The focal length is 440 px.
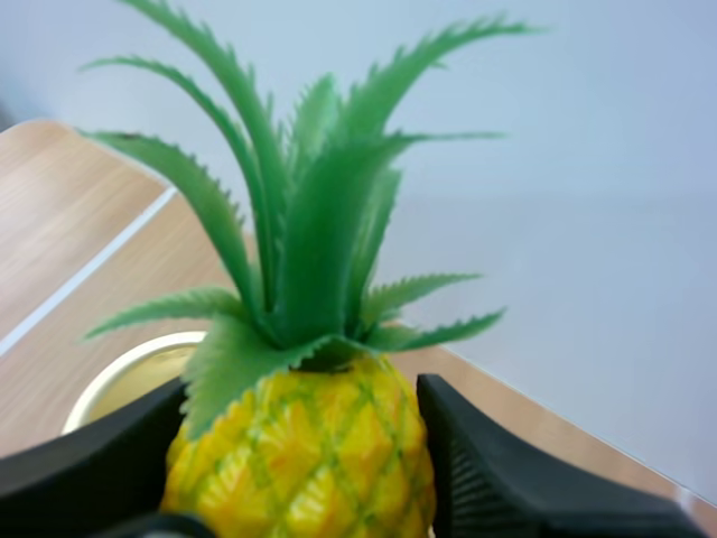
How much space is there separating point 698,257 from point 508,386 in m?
0.239

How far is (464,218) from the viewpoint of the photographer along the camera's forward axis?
0.297 metres

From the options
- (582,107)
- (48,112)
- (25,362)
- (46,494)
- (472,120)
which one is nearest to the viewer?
(46,494)

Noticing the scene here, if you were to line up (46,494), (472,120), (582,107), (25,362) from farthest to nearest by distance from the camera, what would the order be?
(25,362) → (472,120) → (582,107) → (46,494)

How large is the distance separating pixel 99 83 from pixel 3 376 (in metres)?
0.300

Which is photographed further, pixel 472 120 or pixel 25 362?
pixel 25 362

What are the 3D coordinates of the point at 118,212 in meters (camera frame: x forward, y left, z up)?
(0.478, 0.270, 0.068)

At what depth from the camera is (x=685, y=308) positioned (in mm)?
251

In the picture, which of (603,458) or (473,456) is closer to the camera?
(473,456)

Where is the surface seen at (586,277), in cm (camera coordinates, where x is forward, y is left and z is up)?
(27.7, -14.4, -0.3)

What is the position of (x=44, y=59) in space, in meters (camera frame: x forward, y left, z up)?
(0.477, 0.351, 0.236)

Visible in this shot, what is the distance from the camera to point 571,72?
18.4 cm

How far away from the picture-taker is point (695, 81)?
16.3 cm

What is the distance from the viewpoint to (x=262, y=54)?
0.280 meters

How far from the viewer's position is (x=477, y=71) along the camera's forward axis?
208 mm

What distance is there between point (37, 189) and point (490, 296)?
49.8 cm

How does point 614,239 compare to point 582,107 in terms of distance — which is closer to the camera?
point 582,107

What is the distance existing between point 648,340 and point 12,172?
643 mm

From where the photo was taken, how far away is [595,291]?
282mm

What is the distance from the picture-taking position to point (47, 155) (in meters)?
0.505

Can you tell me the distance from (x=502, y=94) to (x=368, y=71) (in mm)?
78

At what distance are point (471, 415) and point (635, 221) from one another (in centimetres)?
18.6

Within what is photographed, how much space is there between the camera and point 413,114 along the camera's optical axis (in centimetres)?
25.2
